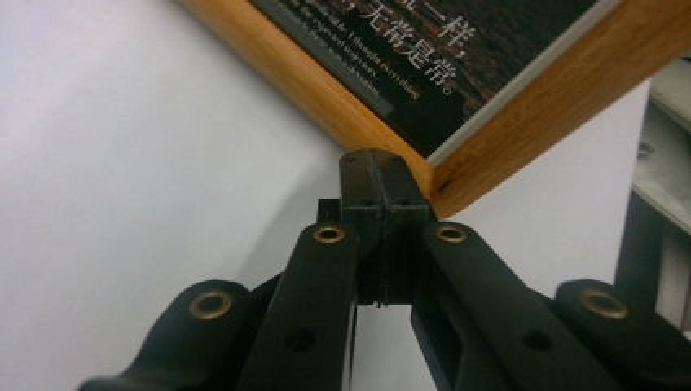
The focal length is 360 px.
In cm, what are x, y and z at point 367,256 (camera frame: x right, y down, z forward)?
(0.5, 1.5, 8.8)

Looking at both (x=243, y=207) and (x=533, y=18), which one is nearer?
(x=533, y=18)

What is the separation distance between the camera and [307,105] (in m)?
0.134

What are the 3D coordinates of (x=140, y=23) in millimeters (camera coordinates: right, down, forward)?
(-82, -69, 141)

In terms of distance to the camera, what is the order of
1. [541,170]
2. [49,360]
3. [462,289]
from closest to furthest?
1. [462,289]
2. [49,360]
3. [541,170]

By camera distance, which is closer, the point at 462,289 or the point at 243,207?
the point at 462,289

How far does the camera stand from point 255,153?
136 millimetres

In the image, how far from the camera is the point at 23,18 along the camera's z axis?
129 millimetres

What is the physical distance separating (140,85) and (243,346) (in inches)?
4.59

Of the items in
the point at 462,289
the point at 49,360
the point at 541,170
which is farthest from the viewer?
the point at 541,170

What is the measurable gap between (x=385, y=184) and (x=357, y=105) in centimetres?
5.0

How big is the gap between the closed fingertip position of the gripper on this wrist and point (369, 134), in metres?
0.026

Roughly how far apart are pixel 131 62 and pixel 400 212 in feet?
0.398

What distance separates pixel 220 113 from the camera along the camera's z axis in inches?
5.42

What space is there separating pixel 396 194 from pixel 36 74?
0.439ft

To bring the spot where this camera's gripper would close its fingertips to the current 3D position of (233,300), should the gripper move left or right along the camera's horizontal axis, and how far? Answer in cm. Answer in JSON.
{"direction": "left", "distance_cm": 2.5}

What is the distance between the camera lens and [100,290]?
10.8 centimetres

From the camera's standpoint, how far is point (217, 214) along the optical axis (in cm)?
12.5

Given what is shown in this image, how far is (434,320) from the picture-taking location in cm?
7.5

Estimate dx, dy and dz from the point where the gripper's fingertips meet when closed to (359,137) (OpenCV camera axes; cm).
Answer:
(0.0, -1.7, 2.2)

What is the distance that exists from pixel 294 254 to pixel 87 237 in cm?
8.2

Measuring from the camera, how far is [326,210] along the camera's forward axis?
96 millimetres

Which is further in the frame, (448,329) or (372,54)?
(372,54)

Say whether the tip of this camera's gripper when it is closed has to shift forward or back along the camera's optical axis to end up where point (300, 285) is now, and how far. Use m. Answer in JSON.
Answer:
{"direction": "back", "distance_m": 0.043}

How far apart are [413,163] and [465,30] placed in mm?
46

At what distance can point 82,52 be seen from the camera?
131 mm

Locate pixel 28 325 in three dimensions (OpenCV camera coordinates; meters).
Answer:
(-0.091, 0.037, 0.100)
